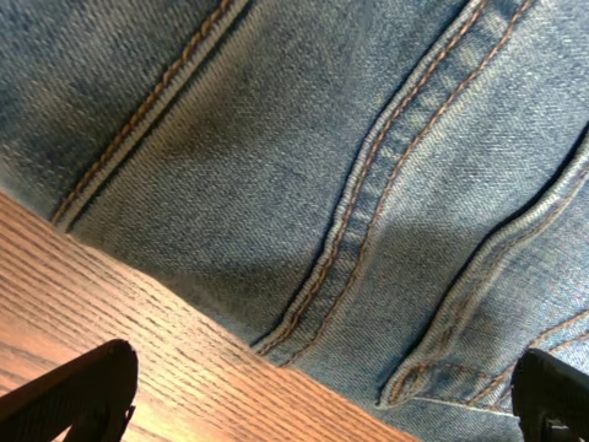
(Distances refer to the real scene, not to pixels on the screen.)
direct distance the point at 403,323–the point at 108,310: 10.0 centimetres
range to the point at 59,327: 14.3 centimetres
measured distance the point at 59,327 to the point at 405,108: 13.5 centimetres
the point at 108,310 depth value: 14.0 centimetres
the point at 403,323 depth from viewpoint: 13.0 centimetres
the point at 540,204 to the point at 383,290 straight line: 5.8 centimetres
